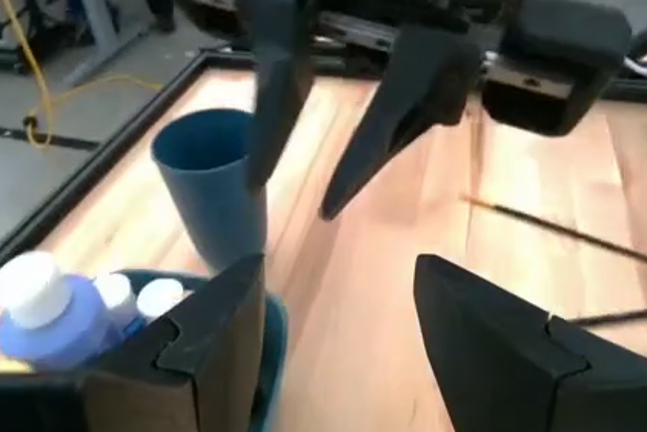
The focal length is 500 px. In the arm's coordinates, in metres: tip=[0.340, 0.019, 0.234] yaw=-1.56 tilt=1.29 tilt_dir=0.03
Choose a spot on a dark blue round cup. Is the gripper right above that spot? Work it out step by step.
Dark blue round cup: at (212, 192)
Spot straight below the gripper: below the picture
Gap right in the picture ≈ -0.077 m
Gap up in the picture ≈ 0.205 m
Picture right, in the arm's axes = (cos(yaw), sin(yaw)) = (cos(-1.56), sin(-1.56)) = (0.011, -1.000)
Picture up, in the arm's axes = (-sin(yaw), cos(yaw)) = (1.000, 0.011)
Move = gap right * picture right + gap up * picture up = -0.077 * (0.011, -1.000) + 0.205 * (1.000, 0.011) = (0.204, 0.079) m
Goal = tip + move = (0.340, 0.019) + (0.204, 0.079) = (0.544, 0.098) m
Distance to move = sqrt(0.204^2 + 0.079^2) = 0.219 m
Lined up (within 0.02 m)? 0.219 >= 0.02, so no
